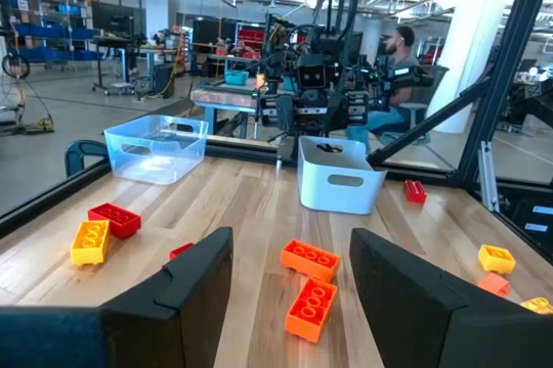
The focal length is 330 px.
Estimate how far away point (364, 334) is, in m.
0.315
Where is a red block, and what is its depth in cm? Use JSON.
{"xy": [125, 220], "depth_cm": 43.1}
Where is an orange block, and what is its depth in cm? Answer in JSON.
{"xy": [311, 306], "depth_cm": 31.7}
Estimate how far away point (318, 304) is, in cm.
32.1
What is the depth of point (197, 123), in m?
0.752
